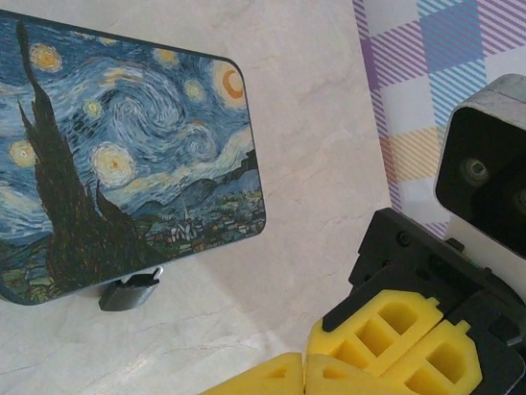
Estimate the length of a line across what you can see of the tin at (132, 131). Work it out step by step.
Physical size ≈ 13.0 cm
Opposite edges: (132, 38), (132, 272)
Size in the image = 272 − 38 = 234 px
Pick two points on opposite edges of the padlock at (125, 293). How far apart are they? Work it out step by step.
Physical size ≈ 4.0 cm
Opposite edges: (99, 302), (158, 283)
Size in the image = √((158 − 99)² + (302 − 283)²) = 62 px
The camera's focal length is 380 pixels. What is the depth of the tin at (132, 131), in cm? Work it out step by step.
Distance from the camera = focal length × physical size / size in the image = 380 × 13.0 / 234 = 21.1 cm
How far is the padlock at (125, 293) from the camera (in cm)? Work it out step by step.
Distance from the camera = focal length × physical size / size in the image = 380 × 4.0 / 62 = 24.5 cm
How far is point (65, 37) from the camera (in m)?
0.181
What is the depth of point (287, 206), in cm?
43.4
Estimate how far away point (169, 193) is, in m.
0.224
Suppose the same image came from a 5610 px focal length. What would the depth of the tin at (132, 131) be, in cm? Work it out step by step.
Distance from the camera = focal length × physical size / size in the image = 5610 × 13.0 / 234 = 311.7 cm
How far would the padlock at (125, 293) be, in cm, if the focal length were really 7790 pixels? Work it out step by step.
Distance from the camera = focal length × physical size / size in the image = 7790 × 4.0 / 62 = 502.6 cm
